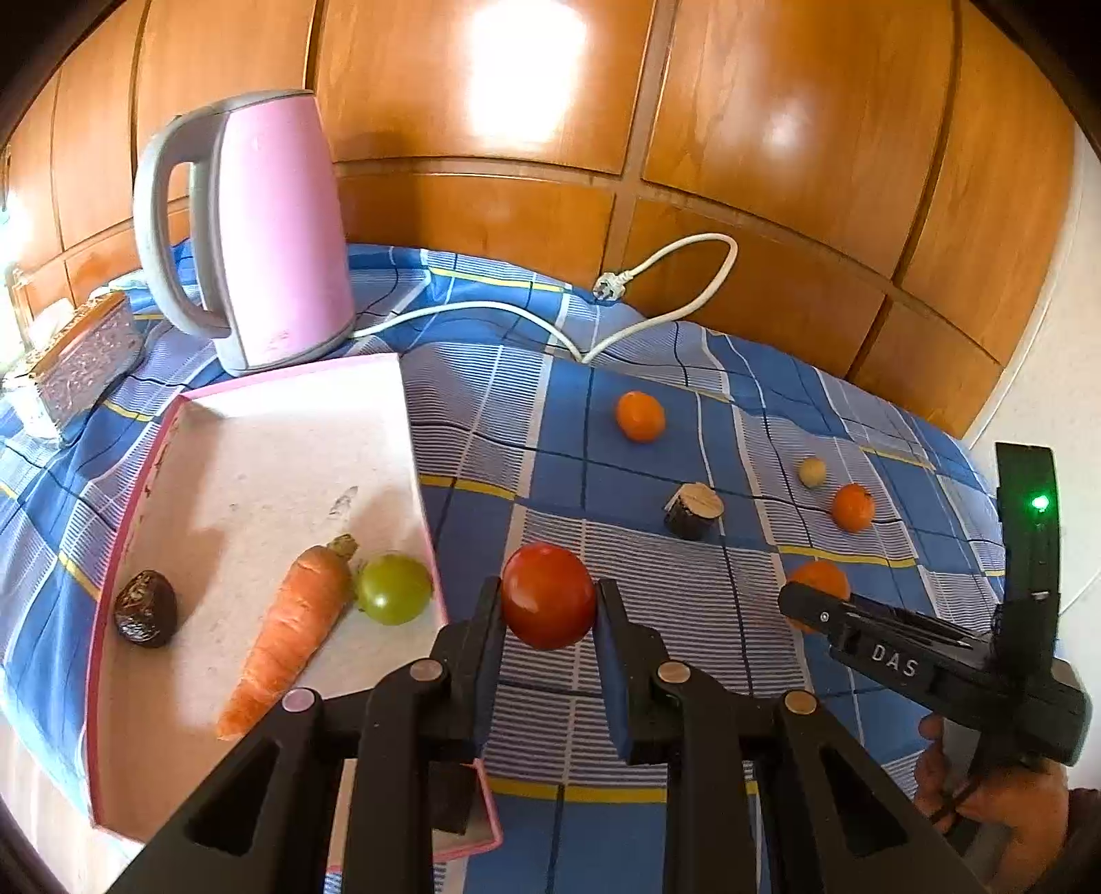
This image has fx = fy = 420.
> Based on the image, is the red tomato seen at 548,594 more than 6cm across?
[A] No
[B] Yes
A
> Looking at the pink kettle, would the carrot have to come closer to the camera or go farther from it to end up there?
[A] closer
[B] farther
B
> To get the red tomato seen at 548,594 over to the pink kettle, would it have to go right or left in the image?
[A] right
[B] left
B
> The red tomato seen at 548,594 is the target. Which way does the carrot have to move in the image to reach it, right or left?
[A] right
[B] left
A
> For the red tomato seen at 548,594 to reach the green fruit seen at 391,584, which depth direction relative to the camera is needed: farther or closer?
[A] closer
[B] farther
B
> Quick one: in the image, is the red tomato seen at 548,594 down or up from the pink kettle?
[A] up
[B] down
B
